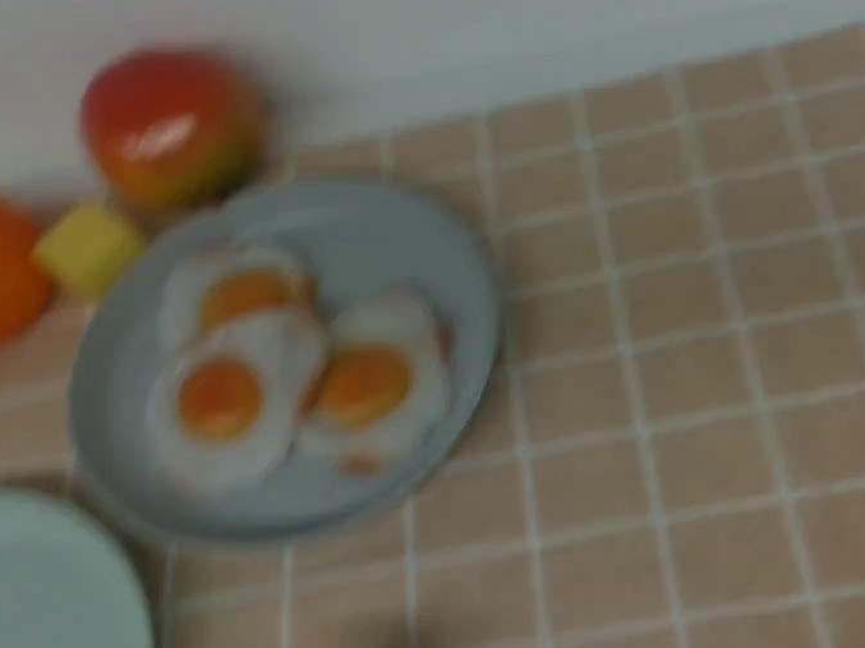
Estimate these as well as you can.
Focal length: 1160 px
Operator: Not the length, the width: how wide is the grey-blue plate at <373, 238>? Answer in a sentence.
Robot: I'd say 7.4in.
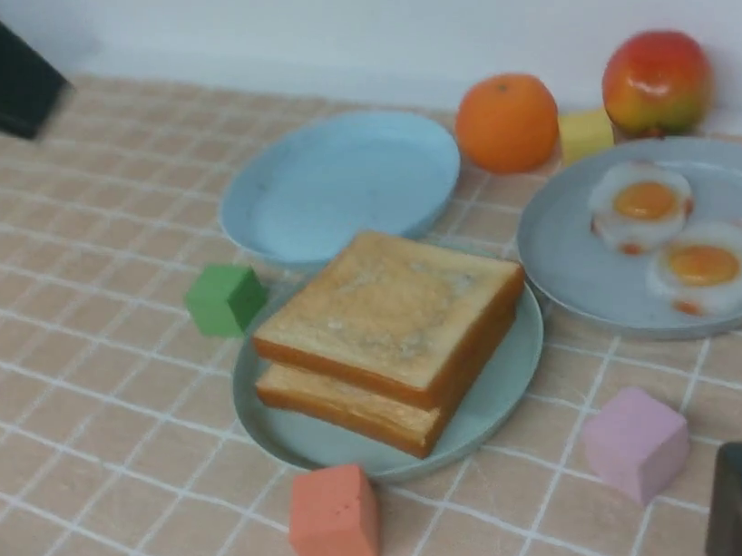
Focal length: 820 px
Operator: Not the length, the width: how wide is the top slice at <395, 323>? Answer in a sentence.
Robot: I'd say 4.8in.
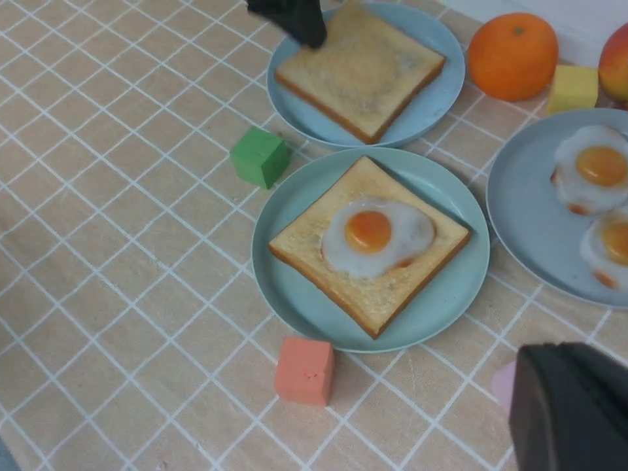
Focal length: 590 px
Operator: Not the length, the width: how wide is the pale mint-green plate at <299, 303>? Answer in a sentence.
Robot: I'd say 7.5in.
